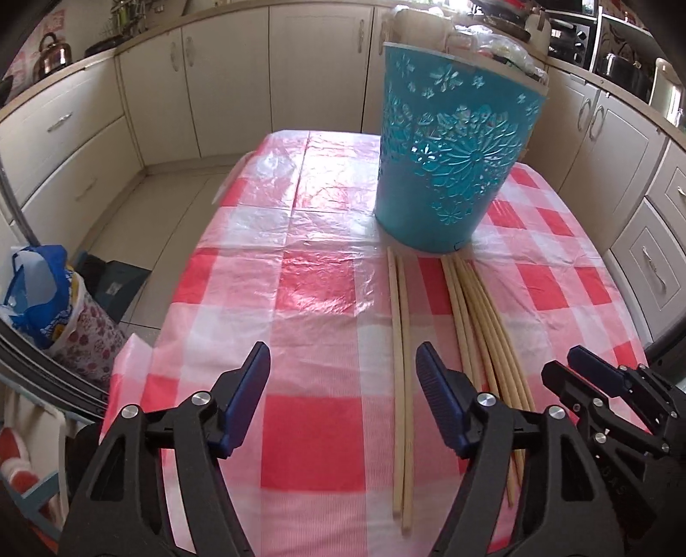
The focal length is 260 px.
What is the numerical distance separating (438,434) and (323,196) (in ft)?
0.798

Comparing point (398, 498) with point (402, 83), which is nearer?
point (398, 498)

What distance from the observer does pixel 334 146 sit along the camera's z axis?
1.150ft

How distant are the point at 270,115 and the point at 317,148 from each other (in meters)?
0.818

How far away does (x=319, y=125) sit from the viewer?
97.6 centimetres

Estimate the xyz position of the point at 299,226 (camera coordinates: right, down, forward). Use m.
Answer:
(-0.039, -0.048, 0.239)

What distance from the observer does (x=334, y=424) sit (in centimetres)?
13.8

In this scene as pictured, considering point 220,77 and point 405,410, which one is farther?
point 220,77

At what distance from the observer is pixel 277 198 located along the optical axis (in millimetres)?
264

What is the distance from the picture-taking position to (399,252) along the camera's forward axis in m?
0.229

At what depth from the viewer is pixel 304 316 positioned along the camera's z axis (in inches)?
7.14

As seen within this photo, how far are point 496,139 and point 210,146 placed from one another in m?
1.273

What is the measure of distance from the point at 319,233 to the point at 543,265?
251mm

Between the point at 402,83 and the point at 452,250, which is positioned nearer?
the point at 402,83

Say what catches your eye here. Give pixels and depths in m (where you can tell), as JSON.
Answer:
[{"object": "teal cut-out bucket", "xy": [450, 163], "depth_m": 0.157}, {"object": "blue bag", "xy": [38, 295]}, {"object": "red-and-white checked cloth", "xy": [312, 436], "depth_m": 0.133}]

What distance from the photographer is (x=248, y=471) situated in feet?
0.375

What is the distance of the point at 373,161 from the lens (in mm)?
331

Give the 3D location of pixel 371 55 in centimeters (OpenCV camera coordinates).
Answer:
(11.0, -82.6, 71.3)
